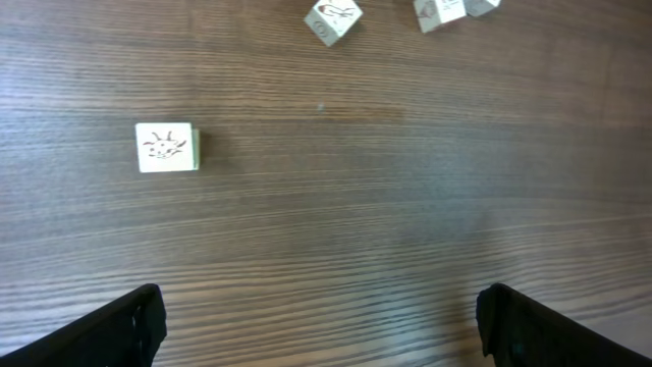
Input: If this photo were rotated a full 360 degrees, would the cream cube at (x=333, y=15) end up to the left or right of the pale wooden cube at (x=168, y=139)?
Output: Right.
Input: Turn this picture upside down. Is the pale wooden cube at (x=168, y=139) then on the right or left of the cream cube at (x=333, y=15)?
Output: Right.
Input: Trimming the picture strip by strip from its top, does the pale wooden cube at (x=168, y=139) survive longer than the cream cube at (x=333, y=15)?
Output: Yes.
